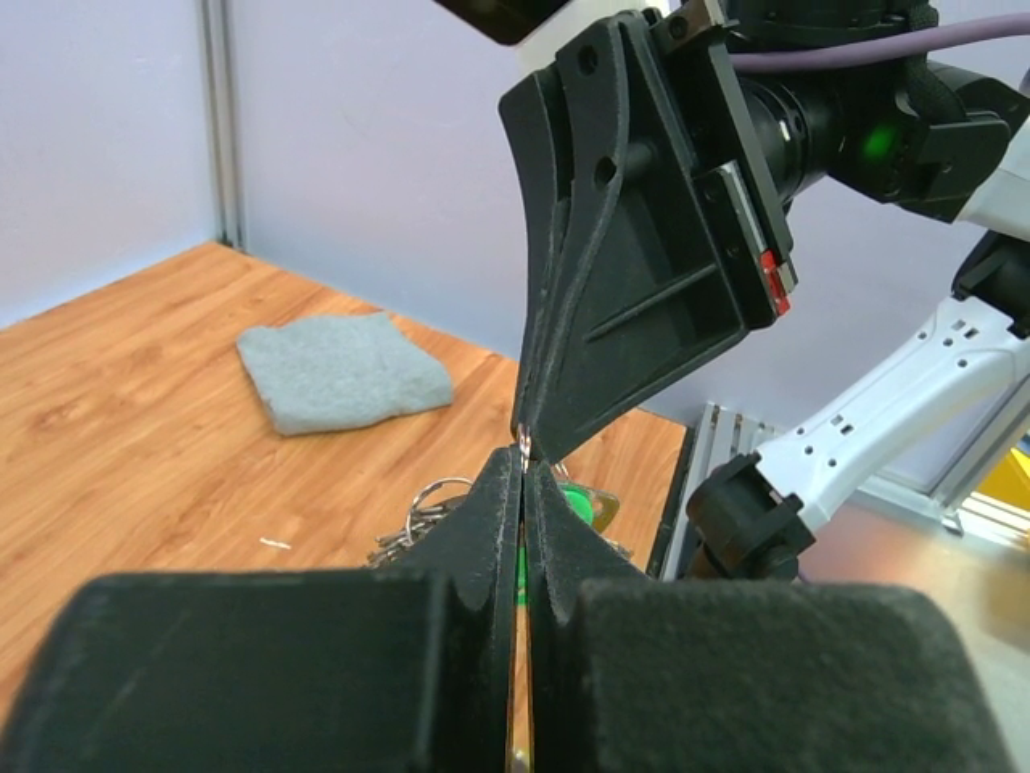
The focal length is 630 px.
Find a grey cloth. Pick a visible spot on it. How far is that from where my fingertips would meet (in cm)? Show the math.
Where the fingertips would meet: at (521, 470), depth: about 14.9 cm
Grey cloth: at (327, 374), depth: about 67.3 cm
Ahead = object depth - fingertip depth = 67.3 - 14.9 = 52.4 cm
Right of the fingertips: about -21.1 cm
Down from the fingertips: about -3.8 cm
Total distance = sqrt(ahead^2 + right^2 + down^2) = sqrt(52.4^2 + (-21.1)^2 + (-3.8)^2) = 56.6 cm
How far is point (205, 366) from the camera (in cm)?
67.4
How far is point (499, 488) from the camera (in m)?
0.117
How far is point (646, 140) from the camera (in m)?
0.179
